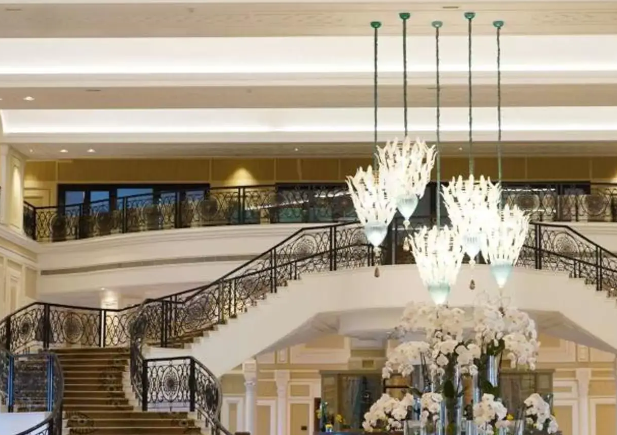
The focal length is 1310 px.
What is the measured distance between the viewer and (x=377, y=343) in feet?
77.4

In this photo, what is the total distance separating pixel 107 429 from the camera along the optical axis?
49.0 feet

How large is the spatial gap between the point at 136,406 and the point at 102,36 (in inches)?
175

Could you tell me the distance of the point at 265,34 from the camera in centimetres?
1573

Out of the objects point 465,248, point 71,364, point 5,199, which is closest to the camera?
point 465,248

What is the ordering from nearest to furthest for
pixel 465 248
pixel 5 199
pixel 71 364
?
pixel 465 248 → pixel 71 364 → pixel 5 199

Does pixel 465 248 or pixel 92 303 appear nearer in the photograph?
pixel 465 248

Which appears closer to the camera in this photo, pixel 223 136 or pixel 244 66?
pixel 244 66

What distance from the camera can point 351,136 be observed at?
2243 cm

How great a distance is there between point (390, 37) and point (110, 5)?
13.5 ft

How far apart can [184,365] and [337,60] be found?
16.4 ft

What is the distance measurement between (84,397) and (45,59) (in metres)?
5.29

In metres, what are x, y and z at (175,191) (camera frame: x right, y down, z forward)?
(-2.61, -0.50, 26.28)

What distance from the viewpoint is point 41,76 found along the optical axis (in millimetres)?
18392

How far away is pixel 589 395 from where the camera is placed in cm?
2525

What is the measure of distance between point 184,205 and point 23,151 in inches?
114

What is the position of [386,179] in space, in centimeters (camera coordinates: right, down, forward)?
(76, -37, 1273)

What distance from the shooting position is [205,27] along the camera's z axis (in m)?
15.5

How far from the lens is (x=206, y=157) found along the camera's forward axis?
26.1 meters

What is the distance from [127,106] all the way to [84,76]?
1261 mm

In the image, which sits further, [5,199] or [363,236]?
[5,199]

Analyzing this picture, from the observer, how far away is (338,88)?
1822cm

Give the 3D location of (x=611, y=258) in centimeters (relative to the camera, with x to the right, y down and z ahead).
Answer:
(451, 60, 1917)
